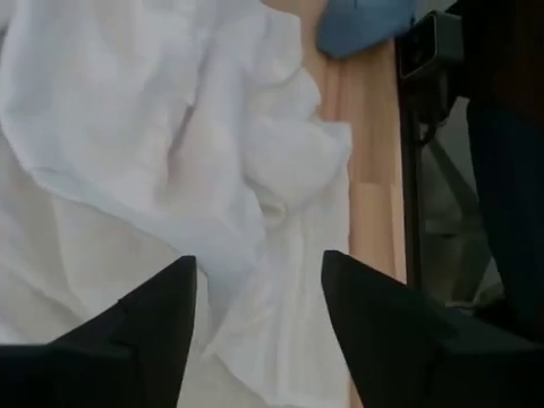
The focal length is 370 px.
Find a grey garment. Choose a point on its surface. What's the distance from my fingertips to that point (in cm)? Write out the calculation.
Where the fingertips would meet: at (262, 272), depth: about 11.0 cm
Grey garment: at (359, 23), depth: about 31.4 cm
Forward = object depth - fingertip depth = 31.4 - 11.0 = 20.4 cm
Right of the fingertips: about 10.3 cm
Down from the fingertips: about -17.8 cm
Distance = sqrt(forward^2 + right^2 + down^2) = sqrt(20.4^2 + 10.3^2 + (-17.8)^2) = 29.0 cm
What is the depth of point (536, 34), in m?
0.56
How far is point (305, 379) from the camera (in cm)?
29.0
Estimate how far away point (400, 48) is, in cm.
34.0
